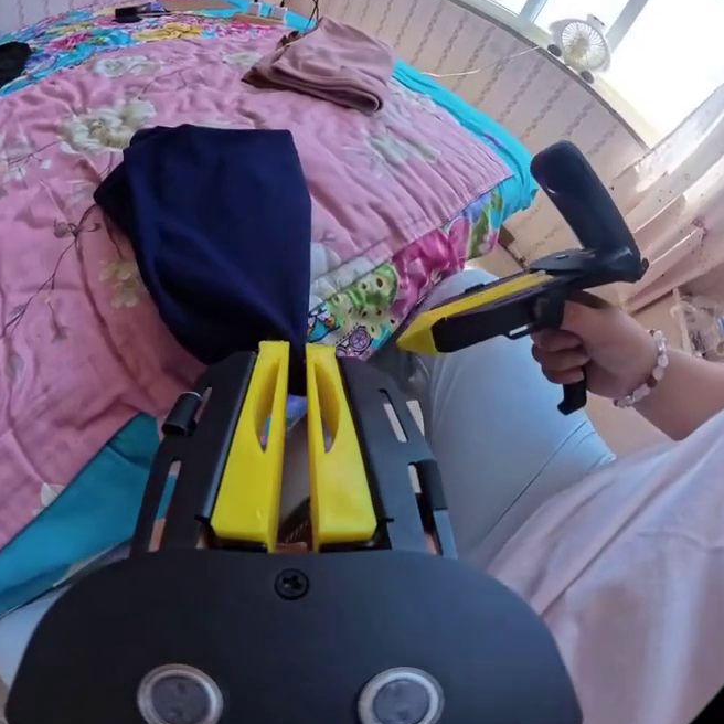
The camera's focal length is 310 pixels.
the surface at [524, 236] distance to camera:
1526 millimetres
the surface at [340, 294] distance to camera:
362 millimetres
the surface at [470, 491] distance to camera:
292 millimetres
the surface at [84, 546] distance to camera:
181 millimetres
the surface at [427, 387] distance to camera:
381 millimetres
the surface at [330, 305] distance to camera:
354 millimetres
